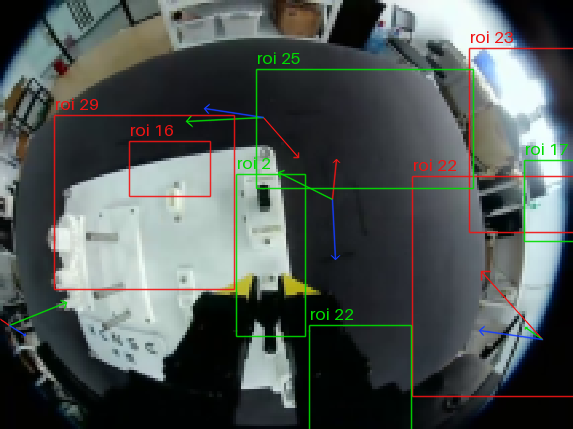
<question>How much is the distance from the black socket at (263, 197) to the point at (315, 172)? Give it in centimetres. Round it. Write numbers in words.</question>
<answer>eight centimetres</answer>
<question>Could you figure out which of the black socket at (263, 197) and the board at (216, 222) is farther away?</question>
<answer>the board</answer>
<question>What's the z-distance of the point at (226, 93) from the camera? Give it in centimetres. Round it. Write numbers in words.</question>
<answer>nineteen centimetres</answer>
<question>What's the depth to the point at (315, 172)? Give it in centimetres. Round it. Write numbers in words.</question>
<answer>eighteen centimetres</answer>
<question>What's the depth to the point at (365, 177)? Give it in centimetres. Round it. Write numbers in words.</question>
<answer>nineteen centimetres</answer>
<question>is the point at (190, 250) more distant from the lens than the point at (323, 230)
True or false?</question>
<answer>false</answer>
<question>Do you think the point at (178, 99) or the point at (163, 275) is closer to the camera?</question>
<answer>the point at (163, 275)</answer>
